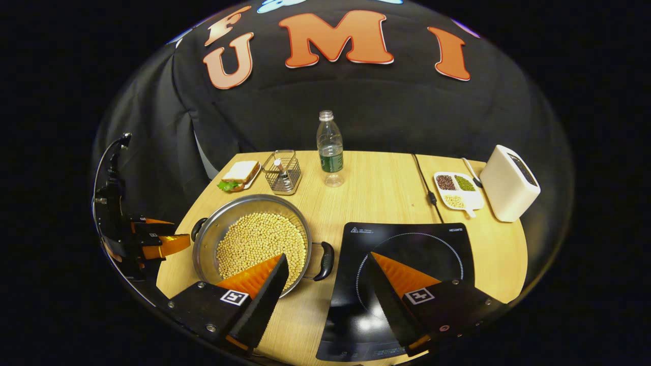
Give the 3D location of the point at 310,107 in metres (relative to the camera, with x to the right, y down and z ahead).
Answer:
(-0.060, -0.348, 0.550)

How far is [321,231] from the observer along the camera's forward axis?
1.233ft

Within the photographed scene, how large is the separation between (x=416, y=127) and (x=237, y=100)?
29.73 inches

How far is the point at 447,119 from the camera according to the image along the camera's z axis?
0.427m

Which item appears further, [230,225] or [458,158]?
[458,158]

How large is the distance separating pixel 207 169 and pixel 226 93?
65.6cm

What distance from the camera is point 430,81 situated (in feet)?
1.057

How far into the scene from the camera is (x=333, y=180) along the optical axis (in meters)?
0.484

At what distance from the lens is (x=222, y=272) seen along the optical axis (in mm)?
263

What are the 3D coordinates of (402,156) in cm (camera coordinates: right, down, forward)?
(30.3, -13.7, 58.5)

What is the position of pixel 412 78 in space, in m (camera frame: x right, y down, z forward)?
(0.267, -0.385, 0.341)

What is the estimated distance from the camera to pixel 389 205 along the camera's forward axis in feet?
1.367

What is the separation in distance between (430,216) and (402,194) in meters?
0.113

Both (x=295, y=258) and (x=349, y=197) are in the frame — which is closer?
(x=295, y=258)

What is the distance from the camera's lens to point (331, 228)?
1.245 ft

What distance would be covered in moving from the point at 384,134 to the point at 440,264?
0.549m

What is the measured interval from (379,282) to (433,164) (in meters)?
0.589

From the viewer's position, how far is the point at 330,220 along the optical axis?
1.314 feet

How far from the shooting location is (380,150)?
0.661m

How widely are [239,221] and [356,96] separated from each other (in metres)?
0.571

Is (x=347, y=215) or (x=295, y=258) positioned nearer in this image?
(x=295, y=258)
